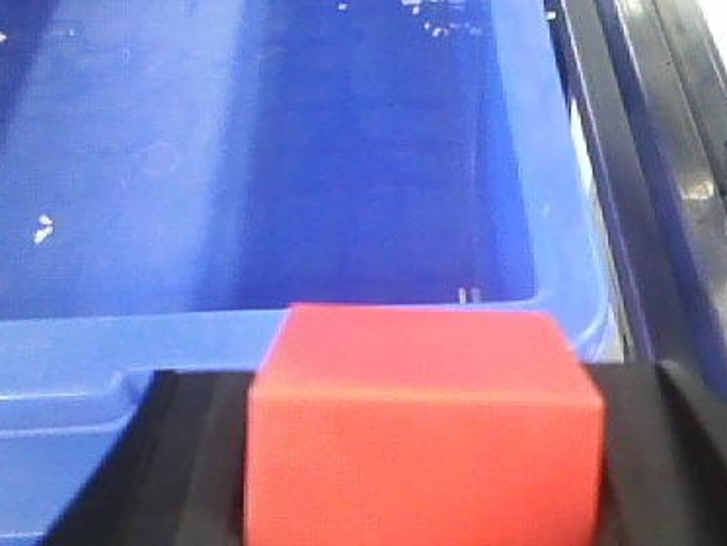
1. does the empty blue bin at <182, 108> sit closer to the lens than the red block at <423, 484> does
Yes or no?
No.
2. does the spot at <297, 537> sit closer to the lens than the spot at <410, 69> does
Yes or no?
Yes.
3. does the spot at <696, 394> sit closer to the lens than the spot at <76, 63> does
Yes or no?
Yes.
